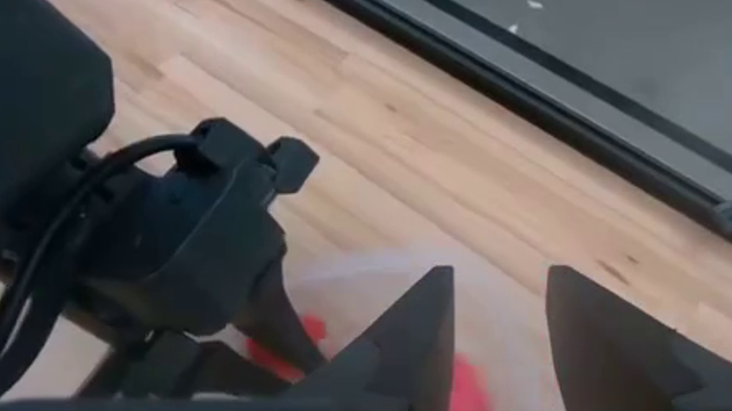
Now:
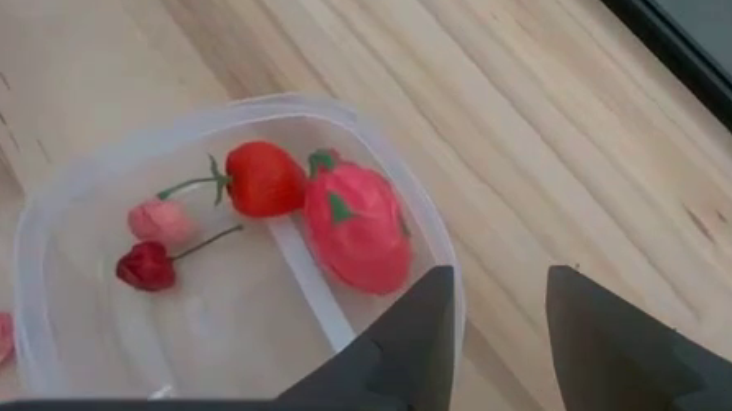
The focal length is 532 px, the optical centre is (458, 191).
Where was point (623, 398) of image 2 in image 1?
on the gripper
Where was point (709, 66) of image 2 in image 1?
[586, 126]
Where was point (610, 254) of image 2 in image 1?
[538, 325]
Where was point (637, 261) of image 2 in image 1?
hidden
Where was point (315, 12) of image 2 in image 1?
hidden
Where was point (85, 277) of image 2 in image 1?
out of view
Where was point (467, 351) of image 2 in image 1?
out of view
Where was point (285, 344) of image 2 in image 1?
out of view
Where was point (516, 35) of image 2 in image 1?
[409, 146]
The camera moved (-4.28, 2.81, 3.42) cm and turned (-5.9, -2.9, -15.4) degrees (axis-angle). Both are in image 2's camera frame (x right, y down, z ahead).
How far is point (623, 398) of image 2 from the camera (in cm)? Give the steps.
In image 1: it moves with the camera, so can't triangulate
Depth by eye ≈ 7.0 cm
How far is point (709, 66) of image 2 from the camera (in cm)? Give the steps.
In image 1: (586, 126)
Lens distortion: small
Without the rotation = (586, 126) rotated by (5.9, 2.9, 15.4) degrees = (637, 110)
Shift in x = 637 - 709 = -72 px
Pixels from centre = 637 - 458 = 179 px
Depth = (focal length * move right - pixels from centre * move ahead) / shift = (532 * (-4.28) - 179 * 3.42) / (-72) = (-2276.96 - 612.18) / (-72) = -2889.14 / (-72) = 40.1 cm
